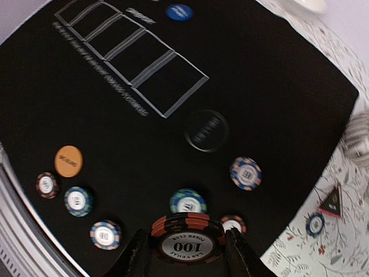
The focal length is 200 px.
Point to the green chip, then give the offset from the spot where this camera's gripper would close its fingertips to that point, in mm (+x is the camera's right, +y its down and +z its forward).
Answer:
(188, 203), offset (2, 28, 137)

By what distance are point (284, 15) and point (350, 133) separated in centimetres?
29.3

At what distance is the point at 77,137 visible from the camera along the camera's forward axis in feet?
0.886

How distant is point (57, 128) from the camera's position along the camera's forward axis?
27.1 cm

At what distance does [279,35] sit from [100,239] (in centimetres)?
46.7

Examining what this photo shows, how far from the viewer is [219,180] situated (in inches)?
10.38

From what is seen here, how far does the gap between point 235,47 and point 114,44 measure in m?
0.216

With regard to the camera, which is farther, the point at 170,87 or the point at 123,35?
the point at 123,35

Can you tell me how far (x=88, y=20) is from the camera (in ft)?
1.064

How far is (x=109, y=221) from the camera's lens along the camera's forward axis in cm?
23.7

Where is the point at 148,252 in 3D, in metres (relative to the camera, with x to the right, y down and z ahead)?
(-0.019, 0.060, 0.089)

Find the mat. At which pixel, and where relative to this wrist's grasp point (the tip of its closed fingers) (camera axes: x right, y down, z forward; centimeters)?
[116, 115], offset (-10.5, -8.4, 18.6)

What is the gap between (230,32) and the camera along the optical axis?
0.323 metres

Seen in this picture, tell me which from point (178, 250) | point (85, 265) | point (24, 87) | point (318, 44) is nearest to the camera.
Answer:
point (178, 250)

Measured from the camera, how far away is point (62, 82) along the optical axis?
0.290 m

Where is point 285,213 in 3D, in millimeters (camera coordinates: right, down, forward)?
(150, 115, 255)

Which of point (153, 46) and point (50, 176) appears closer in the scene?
point (50, 176)

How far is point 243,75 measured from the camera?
0.990ft

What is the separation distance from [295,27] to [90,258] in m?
0.580
